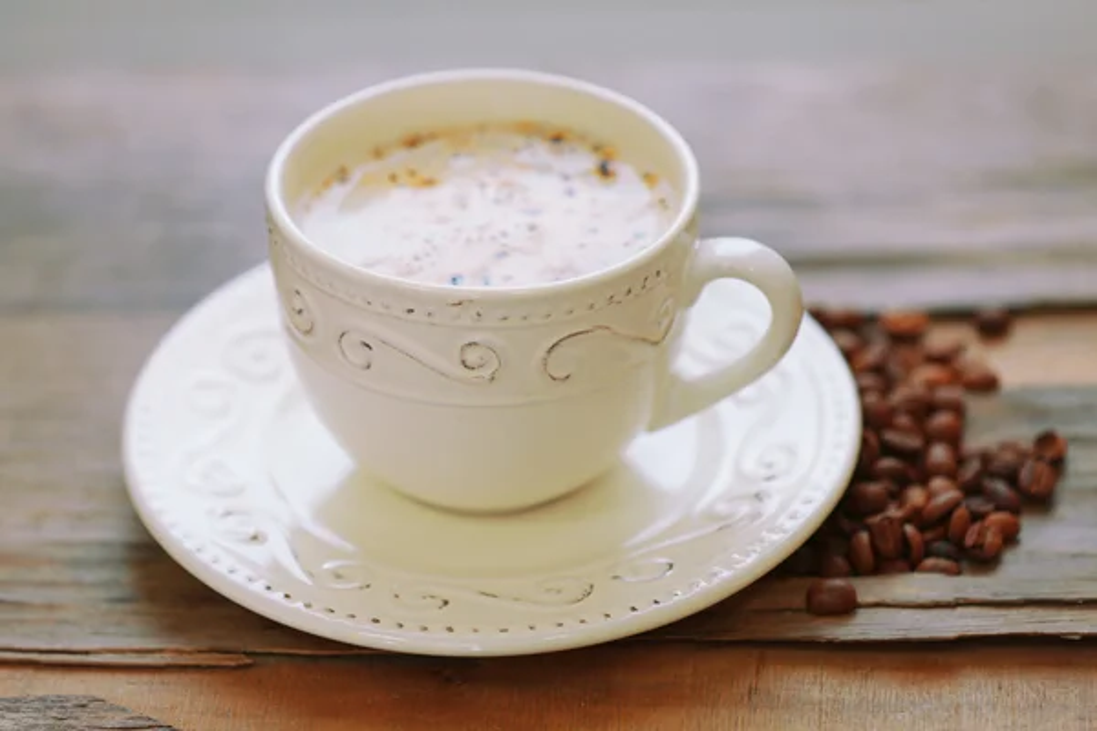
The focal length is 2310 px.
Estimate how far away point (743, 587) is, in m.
0.477
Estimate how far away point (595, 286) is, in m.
0.458
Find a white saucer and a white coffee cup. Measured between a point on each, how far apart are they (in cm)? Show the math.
White saucer: pixel (476, 569), depth ≈ 48.3 cm
White coffee cup: pixel (505, 344), depth ≈ 46.0 cm
Difference across the image ≈ 4.7 cm
Depth difference = 48.3 − 46.0 = 2.3 cm
Total distance = √(difference across the image² + depth difference²) = √(4.7² + 2.3²) = 5.2 cm
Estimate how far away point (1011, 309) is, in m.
0.584
